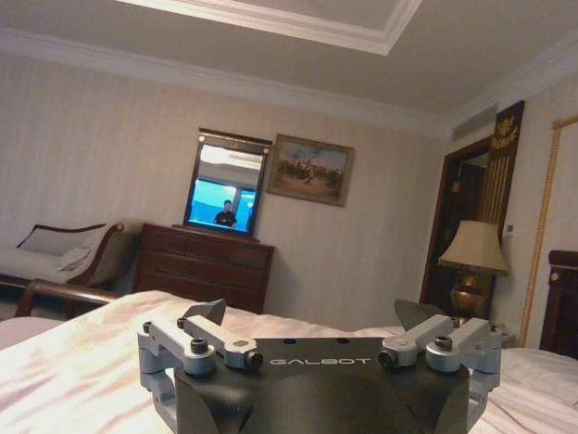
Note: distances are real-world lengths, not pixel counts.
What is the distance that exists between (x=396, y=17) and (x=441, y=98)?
1.131 meters

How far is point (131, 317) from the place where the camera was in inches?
50.47

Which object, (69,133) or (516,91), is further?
(69,133)

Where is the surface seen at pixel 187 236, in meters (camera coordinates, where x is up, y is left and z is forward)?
(-0.163, 0.860, 3.109)

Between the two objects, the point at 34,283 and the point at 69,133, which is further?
the point at 69,133

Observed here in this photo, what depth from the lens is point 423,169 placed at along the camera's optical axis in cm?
373.5

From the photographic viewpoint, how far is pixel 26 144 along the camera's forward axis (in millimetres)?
3531

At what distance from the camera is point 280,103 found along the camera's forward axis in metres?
3.686

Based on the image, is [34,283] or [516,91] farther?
[516,91]

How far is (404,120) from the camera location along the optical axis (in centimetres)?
374.5

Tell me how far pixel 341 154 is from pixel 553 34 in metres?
1.879

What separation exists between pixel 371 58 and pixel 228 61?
1.336 metres

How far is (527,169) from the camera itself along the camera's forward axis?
2.409 m

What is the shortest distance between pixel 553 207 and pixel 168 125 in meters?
3.224

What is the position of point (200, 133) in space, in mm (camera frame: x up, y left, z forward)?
(811, 856, 3561)

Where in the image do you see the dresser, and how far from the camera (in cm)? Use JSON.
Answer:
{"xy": [203, 266], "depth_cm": 309.8}

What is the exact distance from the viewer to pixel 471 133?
327.3 cm

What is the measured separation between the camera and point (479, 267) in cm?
226.9
